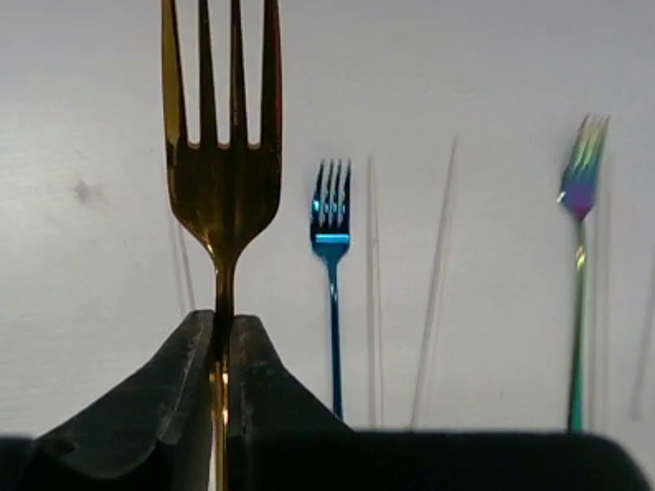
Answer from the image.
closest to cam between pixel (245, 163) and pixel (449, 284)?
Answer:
pixel (245, 163)
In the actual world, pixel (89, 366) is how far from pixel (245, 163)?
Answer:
around 0.24 m
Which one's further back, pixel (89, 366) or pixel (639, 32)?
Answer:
pixel (639, 32)
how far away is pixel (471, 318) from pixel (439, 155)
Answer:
around 0.10 m
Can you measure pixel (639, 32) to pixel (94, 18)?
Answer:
around 0.34 m
